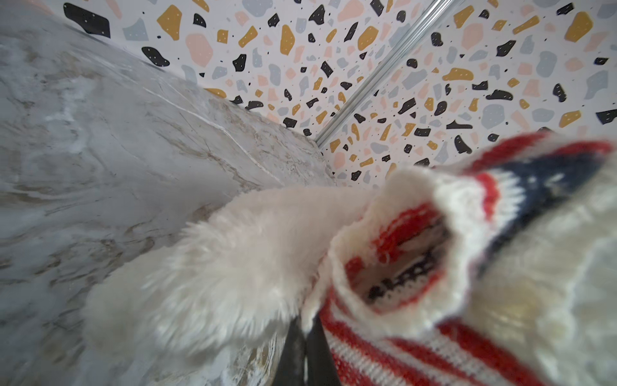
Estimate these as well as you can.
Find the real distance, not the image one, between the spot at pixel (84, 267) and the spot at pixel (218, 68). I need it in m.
They're about 0.484 m apart.
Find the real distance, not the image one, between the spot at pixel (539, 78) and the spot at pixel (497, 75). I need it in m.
They're about 0.085 m apart.
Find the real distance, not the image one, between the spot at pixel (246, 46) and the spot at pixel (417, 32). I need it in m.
They're about 0.530 m apart.
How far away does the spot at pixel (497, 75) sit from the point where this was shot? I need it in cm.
The camera is 58.5 cm from the spot at pixel (497, 75).
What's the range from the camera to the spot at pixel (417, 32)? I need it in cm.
I'd estimate 66.8 cm.
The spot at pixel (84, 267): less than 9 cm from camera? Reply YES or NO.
NO
